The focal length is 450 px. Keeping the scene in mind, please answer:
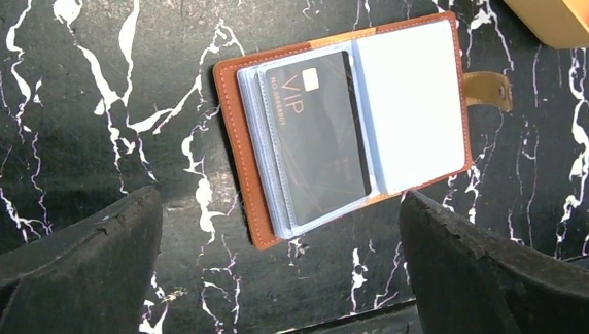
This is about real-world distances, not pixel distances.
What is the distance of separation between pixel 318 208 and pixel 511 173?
0.563 feet

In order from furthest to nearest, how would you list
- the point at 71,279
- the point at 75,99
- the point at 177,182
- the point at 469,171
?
1. the point at 469,171
2. the point at 177,182
3. the point at 75,99
4. the point at 71,279

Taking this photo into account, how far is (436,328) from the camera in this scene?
0.12 metres

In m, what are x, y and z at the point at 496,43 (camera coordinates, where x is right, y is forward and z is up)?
(0.140, 0.305, 0.085)

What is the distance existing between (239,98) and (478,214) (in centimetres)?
20.1

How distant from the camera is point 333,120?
0.800 feet

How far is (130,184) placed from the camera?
0.713 ft

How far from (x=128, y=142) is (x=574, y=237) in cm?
36.4

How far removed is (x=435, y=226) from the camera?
4.59 inches

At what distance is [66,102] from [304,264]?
0.514 feet

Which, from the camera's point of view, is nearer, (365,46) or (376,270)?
(365,46)

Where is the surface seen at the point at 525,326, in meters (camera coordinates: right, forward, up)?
(0.037, 0.074, -0.026)

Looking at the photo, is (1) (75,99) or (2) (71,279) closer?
(2) (71,279)

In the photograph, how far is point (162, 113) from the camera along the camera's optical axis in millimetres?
218

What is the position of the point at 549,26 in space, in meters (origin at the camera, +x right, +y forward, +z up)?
(0.168, 0.290, 0.093)

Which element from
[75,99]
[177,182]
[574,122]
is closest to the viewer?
[75,99]

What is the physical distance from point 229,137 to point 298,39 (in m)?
0.07

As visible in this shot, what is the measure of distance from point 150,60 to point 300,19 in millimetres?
84

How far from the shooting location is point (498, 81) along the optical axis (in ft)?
0.88

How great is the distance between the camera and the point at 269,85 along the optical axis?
221 millimetres

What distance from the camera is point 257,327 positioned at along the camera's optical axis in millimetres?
263

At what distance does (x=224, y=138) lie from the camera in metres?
0.23

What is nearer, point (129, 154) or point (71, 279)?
point (71, 279)
